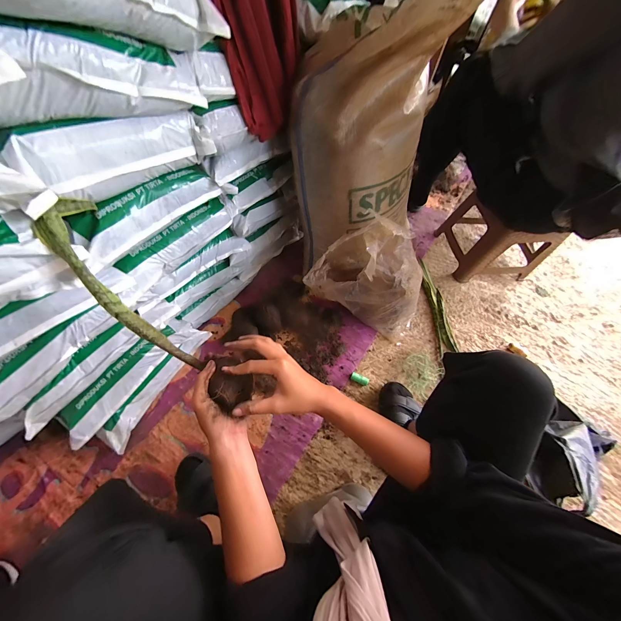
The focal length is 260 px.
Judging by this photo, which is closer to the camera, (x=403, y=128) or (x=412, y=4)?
(x=412, y=4)

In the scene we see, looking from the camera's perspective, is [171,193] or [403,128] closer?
[171,193]

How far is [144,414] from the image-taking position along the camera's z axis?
690mm

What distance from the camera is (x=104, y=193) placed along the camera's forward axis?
42.6 cm

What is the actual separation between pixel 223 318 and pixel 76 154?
533 mm

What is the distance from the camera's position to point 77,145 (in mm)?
370

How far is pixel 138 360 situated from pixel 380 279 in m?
0.624

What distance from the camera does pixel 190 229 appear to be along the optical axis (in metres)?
0.588

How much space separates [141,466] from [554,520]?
30.21 inches

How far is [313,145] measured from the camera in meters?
0.576

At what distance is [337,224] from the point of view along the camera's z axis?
715 millimetres

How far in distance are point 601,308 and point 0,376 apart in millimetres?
1647

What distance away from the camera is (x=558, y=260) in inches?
40.55

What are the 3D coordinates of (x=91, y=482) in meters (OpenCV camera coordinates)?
(-0.513, 0.403, 0.613)

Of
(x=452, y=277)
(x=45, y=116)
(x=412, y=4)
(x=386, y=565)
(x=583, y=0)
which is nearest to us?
(x=386, y=565)

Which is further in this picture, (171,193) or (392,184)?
(392,184)

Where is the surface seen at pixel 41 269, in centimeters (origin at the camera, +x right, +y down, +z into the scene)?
(-38.4, -5.9, 37.4)

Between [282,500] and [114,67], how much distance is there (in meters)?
0.857

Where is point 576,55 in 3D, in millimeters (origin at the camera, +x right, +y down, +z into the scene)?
(527, -506, 520)

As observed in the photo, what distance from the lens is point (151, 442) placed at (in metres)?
0.662

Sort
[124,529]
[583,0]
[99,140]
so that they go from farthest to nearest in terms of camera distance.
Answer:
[583,0] → [99,140] → [124,529]

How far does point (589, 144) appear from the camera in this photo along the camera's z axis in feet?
2.011

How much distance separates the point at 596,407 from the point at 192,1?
4.359 feet
